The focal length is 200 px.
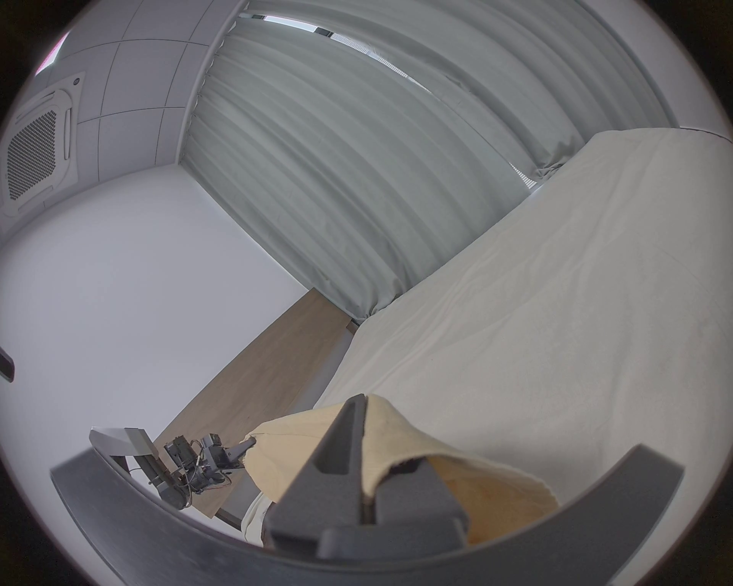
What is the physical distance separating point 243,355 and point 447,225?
4.302 feet

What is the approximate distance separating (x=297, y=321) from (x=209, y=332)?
0.553 m

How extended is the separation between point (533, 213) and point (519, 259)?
0.303 meters

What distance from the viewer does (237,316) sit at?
1096mm

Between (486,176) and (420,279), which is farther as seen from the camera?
(420,279)

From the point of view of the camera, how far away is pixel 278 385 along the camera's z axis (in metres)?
0.945

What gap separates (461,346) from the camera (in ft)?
1.553

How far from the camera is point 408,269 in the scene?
1.219 meters

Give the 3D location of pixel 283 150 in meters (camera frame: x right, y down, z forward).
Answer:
(-0.534, -0.921, 1.043)

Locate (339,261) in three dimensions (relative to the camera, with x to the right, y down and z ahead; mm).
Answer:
(-181, -219, 1359)

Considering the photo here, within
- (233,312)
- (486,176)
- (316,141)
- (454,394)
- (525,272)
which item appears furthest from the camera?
(233,312)

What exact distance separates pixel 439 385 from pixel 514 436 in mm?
227

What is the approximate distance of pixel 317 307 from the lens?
4.654 ft

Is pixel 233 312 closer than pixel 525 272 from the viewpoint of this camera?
No

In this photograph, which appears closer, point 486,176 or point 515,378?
point 515,378

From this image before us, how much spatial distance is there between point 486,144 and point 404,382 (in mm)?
1095

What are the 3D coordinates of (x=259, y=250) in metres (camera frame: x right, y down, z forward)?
(-0.873, -0.351, 1.481)

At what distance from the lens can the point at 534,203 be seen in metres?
0.644

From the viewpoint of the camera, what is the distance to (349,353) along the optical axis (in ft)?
3.931

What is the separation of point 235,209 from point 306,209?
682 mm

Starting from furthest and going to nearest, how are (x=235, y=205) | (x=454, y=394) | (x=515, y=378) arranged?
(x=235, y=205)
(x=454, y=394)
(x=515, y=378)

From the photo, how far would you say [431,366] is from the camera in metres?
0.507

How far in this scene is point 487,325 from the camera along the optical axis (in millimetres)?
445
